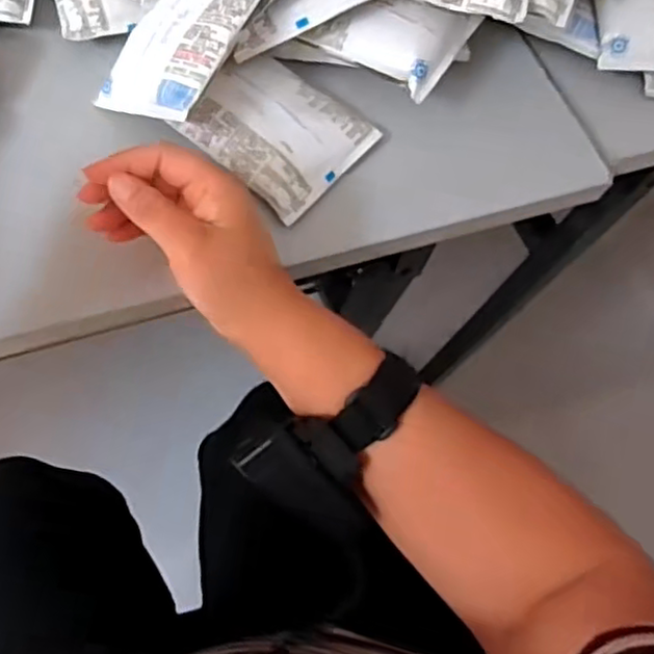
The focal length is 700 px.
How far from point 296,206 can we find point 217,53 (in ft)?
0.348

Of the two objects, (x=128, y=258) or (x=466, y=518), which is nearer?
(x=466, y=518)

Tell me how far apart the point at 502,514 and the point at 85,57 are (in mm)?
391

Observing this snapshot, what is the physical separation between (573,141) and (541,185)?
4.2 centimetres

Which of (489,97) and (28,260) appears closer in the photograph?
(28,260)

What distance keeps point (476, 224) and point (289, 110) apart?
14.9 centimetres

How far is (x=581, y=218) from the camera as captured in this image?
2.399 feet

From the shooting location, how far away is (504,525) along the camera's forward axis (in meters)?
0.373

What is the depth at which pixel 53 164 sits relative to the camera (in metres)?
0.440

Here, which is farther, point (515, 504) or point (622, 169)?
point (622, 169)

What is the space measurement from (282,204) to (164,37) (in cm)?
13.1

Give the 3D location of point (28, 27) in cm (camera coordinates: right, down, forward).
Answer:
(-21.3, -21.5, 46.3)

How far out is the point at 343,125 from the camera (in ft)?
1.541

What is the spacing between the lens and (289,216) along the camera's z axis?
43.9cm

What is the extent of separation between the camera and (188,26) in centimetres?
42.1

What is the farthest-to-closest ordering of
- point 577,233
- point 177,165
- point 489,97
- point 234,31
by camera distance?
point 577,233 → point 489,97 → point 234,31 → point 177,165

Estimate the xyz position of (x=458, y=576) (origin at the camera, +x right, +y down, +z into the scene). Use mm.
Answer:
(65, 126, 385)

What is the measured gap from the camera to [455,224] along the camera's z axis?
487 millimetres

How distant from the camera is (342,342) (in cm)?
36.4

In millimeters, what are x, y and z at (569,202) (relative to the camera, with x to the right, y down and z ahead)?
(167, -90, 512)

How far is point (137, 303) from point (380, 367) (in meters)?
0.163

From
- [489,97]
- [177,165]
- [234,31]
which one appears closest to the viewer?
[177,165]

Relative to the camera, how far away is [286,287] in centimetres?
36.4
